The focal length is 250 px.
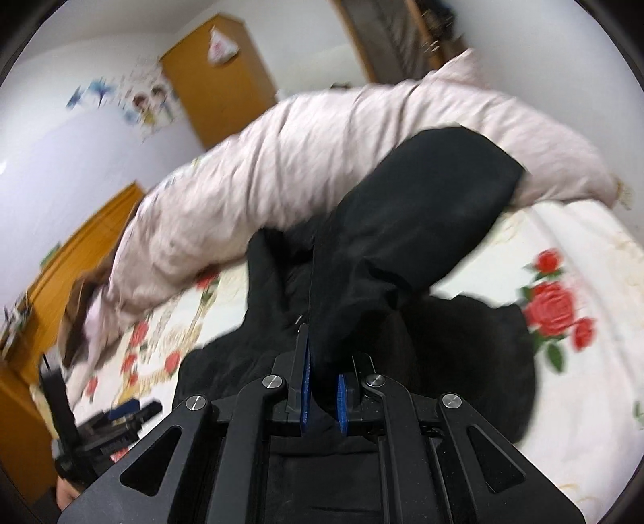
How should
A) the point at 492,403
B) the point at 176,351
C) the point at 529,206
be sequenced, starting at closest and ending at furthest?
1. the point at 492,403
2. the point at 529,206
3. the point at 176,351

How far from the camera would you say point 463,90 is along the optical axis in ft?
1.084

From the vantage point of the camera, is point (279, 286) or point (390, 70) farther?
point (390, 70)

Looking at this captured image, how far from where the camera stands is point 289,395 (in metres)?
0.076

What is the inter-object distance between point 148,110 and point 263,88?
1.062 metres

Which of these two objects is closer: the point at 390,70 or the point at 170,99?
the point at 170,99

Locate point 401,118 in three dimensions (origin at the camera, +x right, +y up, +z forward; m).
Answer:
(0.165, 0.315, 0.418)

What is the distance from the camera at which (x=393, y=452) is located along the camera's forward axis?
5.0 cm

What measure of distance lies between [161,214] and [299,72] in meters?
2.364

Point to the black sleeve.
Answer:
(418, 225)

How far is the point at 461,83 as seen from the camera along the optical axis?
34.0 cm

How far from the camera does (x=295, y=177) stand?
0.528m

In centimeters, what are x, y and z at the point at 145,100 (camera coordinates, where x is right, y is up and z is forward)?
(-153.2, 150.1, 135.4)

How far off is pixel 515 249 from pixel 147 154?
221.4 centimetres

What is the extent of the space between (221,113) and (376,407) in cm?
241.5

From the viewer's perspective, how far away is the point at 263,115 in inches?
23.75

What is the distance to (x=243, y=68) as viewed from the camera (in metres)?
1.452

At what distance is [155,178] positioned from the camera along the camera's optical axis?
1523 millimetres
